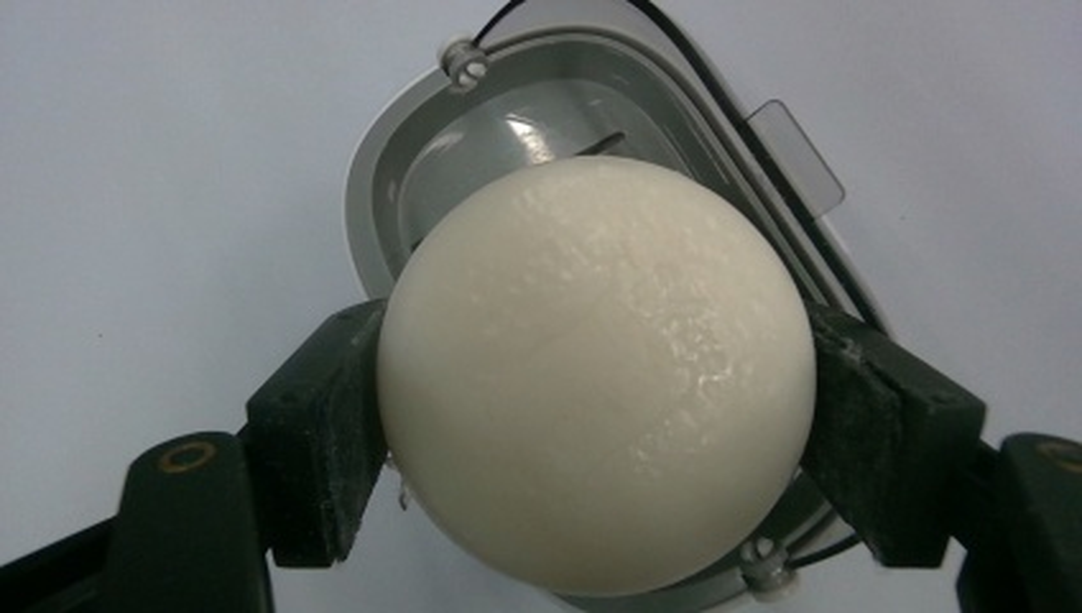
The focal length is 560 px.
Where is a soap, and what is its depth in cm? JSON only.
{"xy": [595, 371], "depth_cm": 7.2}
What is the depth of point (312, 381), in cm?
6.9
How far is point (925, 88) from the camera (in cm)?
16.2
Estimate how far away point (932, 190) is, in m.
0.16
